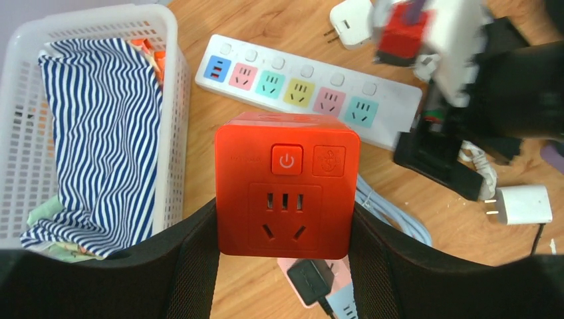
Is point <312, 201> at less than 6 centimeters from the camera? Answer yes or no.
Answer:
No
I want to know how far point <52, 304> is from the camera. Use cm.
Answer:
The depth is 4.5 centimeters.
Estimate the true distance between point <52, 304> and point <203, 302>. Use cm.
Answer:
Roughly 7.0 centimeters.
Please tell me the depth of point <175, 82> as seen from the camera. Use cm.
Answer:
Estimated at 34.1 centimeters.
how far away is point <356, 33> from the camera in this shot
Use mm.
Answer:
It's 382 millimeters away.
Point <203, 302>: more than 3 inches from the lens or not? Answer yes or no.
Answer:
Yes
